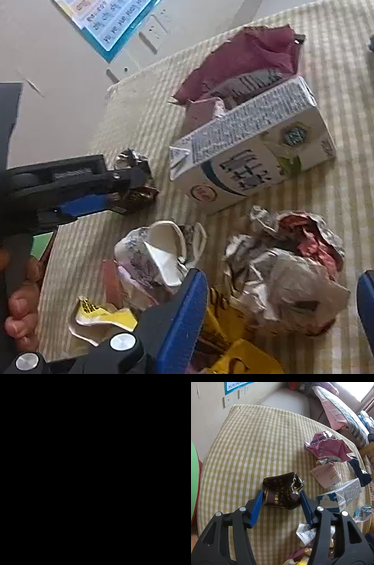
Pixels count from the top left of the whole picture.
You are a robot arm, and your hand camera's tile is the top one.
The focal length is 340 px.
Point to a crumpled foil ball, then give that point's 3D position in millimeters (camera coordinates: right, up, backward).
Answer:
(285, 270), at (46, -40, -154)

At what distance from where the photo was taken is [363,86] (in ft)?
0.805

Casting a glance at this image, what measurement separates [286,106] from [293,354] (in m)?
0.156

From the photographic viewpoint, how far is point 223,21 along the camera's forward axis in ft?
4.117

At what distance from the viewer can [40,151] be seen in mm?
721

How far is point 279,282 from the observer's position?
15.4 centimetres

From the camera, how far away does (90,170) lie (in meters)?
0.243

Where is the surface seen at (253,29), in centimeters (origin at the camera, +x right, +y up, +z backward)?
(5.3, 14.4, -28.1)

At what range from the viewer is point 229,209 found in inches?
10.28

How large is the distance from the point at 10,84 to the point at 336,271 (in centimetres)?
25.9

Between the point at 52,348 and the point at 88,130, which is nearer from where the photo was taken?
the point at 52,348

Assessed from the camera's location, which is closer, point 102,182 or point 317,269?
point 317,269

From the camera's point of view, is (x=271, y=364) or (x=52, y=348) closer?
(x=271, y=364)

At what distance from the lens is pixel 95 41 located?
0.823 m

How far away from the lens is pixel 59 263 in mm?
372

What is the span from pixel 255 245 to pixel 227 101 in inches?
6.93

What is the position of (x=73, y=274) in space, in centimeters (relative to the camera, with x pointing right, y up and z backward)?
(-12.7, -9.0, -34.5)

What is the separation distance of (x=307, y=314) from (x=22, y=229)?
192 mm
